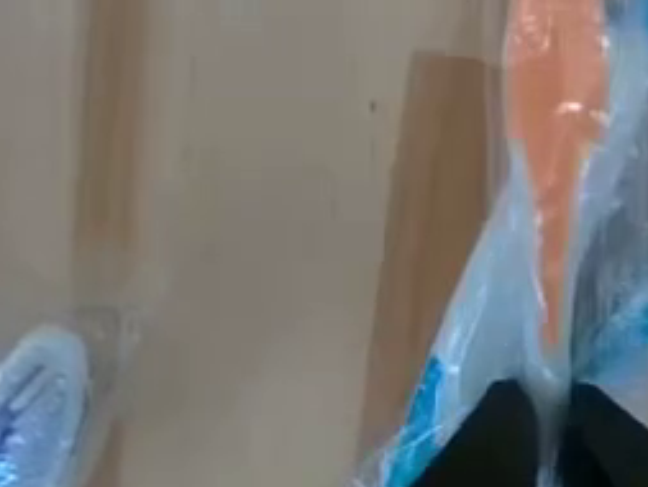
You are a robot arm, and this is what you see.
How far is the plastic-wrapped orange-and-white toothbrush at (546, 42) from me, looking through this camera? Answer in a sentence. The depth is 10.5 cm.
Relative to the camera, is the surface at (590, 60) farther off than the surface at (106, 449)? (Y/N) N
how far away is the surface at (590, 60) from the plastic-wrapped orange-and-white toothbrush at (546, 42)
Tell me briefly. Around 0.6 cm.
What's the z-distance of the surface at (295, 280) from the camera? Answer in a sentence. I'd say 12.1 cm.
